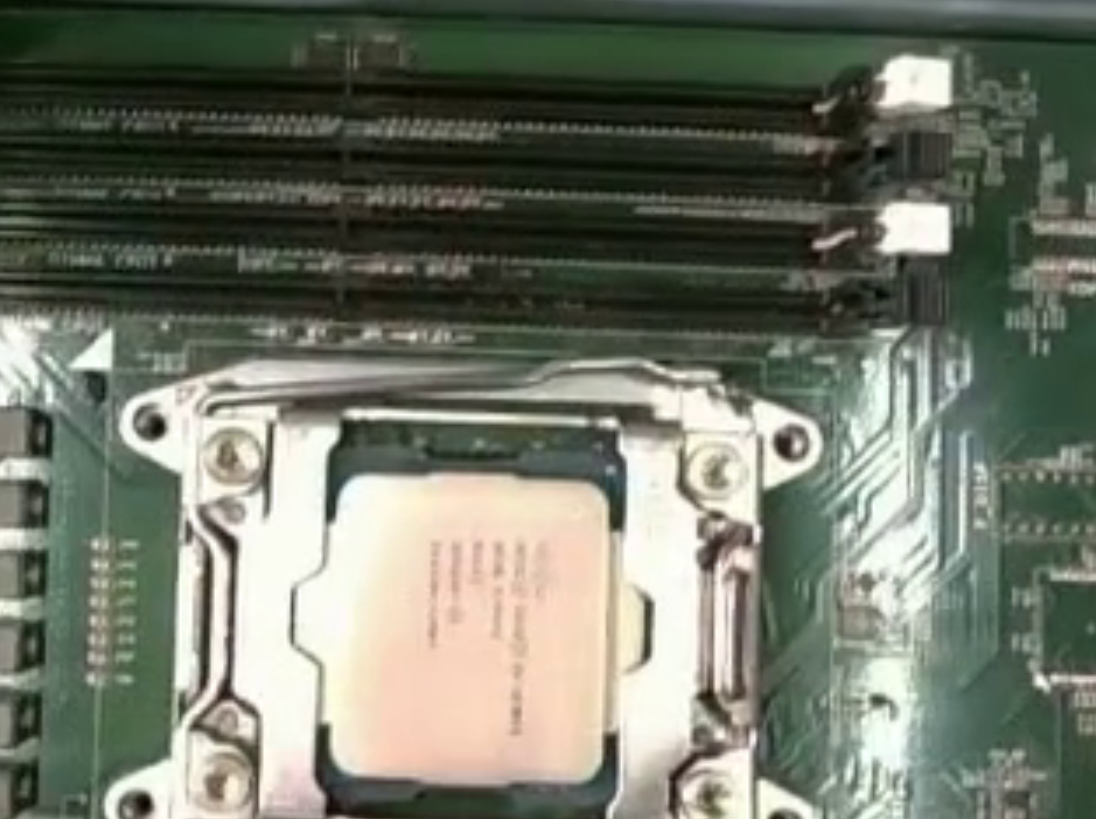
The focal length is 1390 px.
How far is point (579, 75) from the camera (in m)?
0.21
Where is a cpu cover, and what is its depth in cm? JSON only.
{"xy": [246, 624], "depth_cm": 19.7}
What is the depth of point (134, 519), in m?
0.20
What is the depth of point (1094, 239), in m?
0.21
